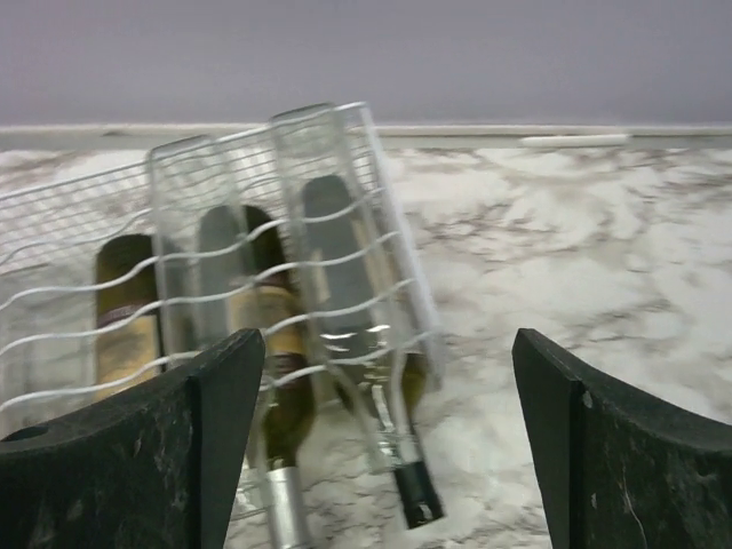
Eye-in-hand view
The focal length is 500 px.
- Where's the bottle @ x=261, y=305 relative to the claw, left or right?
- Left.
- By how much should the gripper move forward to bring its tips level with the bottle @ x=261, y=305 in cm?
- 13.0 centimetres.
